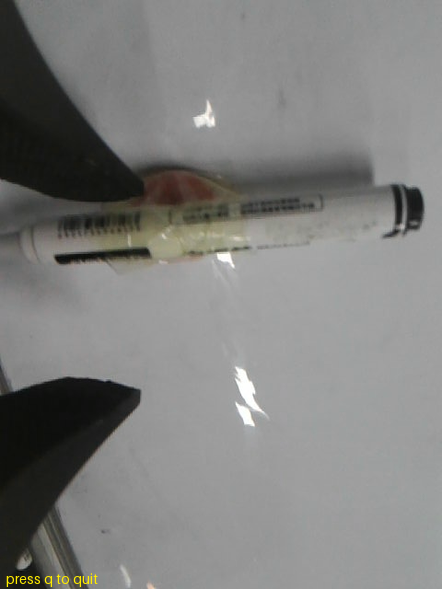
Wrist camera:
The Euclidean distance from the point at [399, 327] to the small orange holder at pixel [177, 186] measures 9.1 centimetres.
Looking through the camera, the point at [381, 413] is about 18.0 centimetres away.
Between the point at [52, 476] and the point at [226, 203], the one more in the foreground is the point at [52, 476].
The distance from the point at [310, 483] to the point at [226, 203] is 13.6 centimetres.
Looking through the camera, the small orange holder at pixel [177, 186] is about 13.0 centimetres away.
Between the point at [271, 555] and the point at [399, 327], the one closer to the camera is the point at [399, 327].
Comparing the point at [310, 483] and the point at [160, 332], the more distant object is the point at [310, 483].
